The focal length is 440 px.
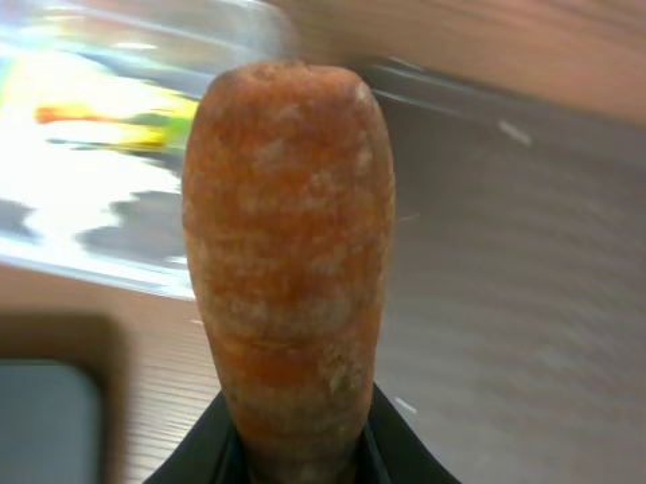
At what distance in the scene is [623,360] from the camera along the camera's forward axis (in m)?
0.297

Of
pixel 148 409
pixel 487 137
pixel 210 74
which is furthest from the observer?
pixel 487 137

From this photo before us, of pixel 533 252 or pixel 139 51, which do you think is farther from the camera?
pixel 533 252

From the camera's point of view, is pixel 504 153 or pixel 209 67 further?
pixel 504 153

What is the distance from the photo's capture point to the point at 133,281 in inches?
10.41

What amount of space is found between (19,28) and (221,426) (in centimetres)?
31.4

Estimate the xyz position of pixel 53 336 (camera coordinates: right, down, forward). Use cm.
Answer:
(-16.6, 5.8, 25.7)

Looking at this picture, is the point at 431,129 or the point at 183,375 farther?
the point at 431,129

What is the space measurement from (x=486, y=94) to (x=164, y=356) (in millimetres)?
271

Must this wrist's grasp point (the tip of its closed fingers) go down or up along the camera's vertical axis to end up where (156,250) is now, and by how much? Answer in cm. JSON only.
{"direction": "up", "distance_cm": 2.8}

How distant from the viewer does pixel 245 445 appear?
72 millimetres

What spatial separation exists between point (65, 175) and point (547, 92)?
32.6 centimetres

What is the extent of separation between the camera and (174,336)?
0.871ft

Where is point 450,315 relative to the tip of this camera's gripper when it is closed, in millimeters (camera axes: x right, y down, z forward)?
(88, 13, 191)

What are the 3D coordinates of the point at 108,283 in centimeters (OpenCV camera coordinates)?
(-13.4, 2.6, 26.3)

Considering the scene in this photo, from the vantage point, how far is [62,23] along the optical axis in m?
0.267

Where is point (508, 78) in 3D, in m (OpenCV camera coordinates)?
(0.128, -0.114, 0.311)

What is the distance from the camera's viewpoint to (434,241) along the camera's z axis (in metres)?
0.290

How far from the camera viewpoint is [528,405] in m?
0.286

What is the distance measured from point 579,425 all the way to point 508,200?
0.151 metres

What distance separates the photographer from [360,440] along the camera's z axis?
2.76 inches

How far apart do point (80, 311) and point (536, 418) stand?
11.62 inches

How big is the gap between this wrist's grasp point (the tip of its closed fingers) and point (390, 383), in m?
0.196

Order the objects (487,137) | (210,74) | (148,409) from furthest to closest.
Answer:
(487,137) > (210,74) > (148,409)

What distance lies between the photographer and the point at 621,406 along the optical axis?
29.3cm

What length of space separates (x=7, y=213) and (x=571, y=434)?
38.2 cm

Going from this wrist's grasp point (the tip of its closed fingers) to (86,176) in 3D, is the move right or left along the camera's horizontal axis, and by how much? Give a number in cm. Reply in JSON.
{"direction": "left", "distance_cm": 14.1}
